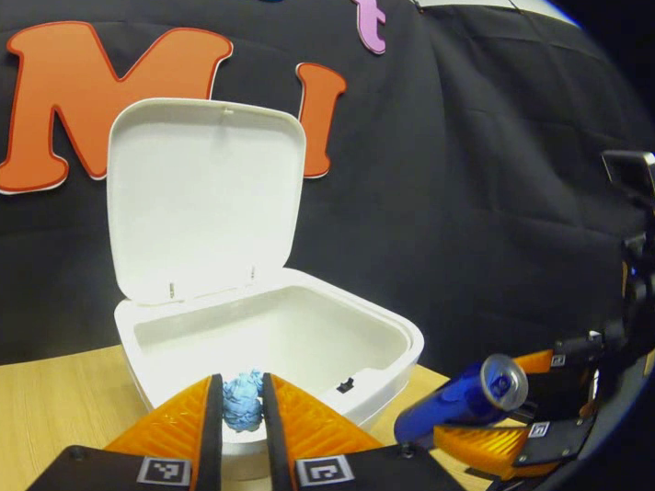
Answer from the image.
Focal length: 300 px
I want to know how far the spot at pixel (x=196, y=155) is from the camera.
~21.2 centimeters
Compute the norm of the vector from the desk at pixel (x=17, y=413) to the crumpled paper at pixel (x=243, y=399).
~46.7 centimeters
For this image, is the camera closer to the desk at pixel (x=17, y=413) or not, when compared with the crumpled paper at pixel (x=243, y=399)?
no
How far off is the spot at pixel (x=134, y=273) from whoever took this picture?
~20.5 centimeters
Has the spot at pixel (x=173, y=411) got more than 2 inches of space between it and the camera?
yes
